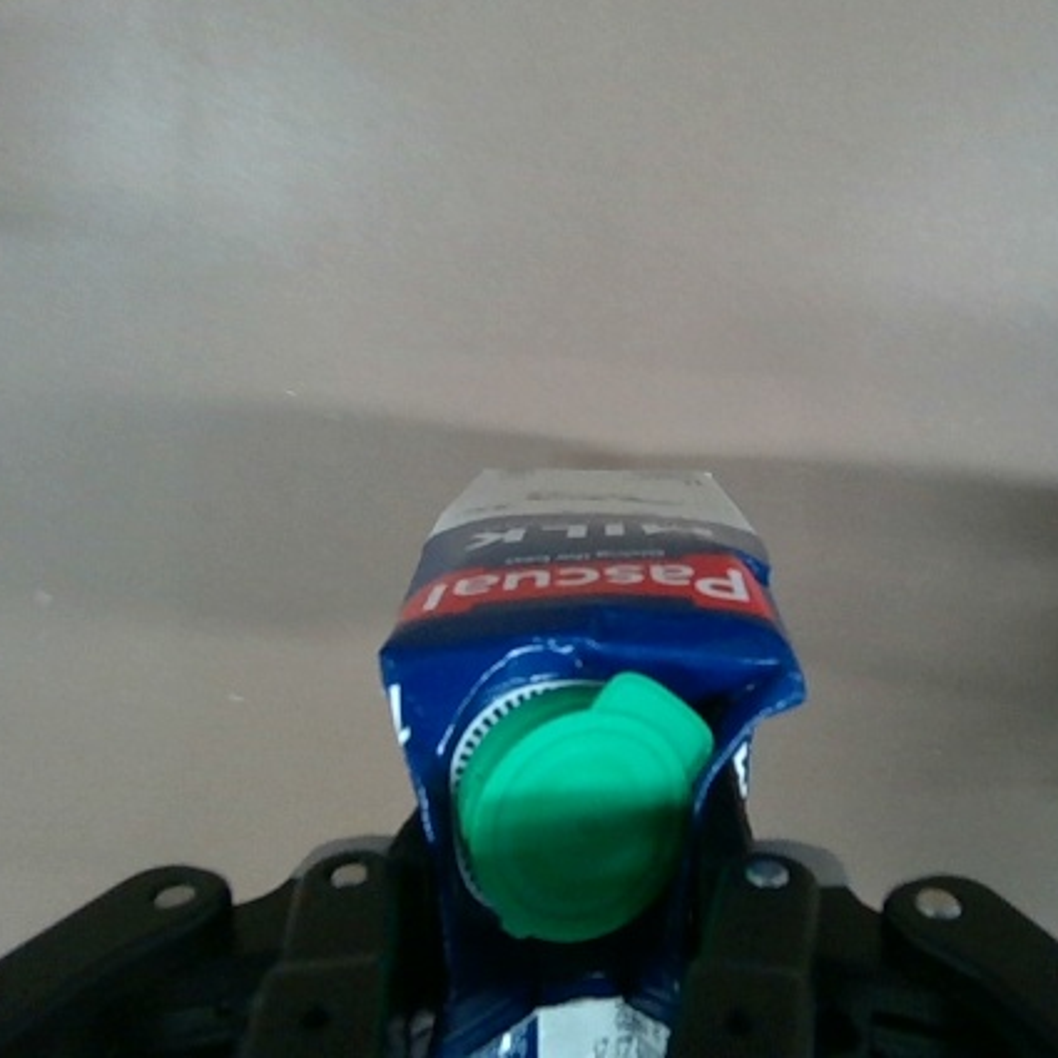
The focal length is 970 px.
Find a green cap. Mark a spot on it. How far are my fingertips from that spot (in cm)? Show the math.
Where the fingertips would meet: pixel (589, 836), depth ≈ 16.4 cm
Green cap: pixel (573, 797), depth ≈ 12.0 cm
Ahead = object depth - fingertip depth = 12.0 - 16.4 = -4.4 cm
Right of the fingertips ≈ 0.1 cm
Down from the fingertips ≈ -2.2 cm
Distance = sqrt(ahead^2 + right^2 + down^2) = sqrt((-4.4)^2 + 0.1^2 + (-2.2)^2) = 4.9 cm
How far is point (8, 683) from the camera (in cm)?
38.7
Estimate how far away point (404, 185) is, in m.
0.348
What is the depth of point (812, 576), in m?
0.386
